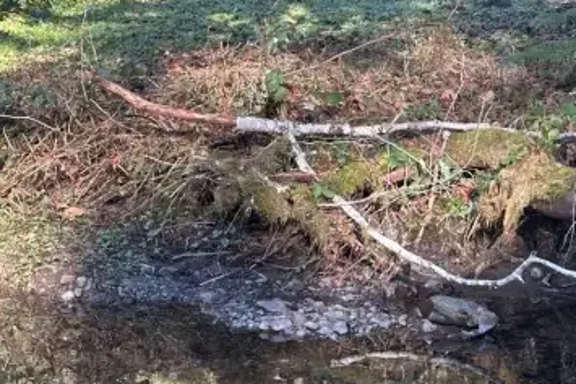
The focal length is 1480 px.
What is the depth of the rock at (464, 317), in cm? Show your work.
Opposite edges: (429, 304), (498, 323)
True span ~ 38.2 cm
Apparent span = sqrt((498 - 429)**2 + (323 - 304)**2) = 72 px
Depth = focal length * true span / apparent span = 1480 * 38.2 / 72 = 785.2 cm
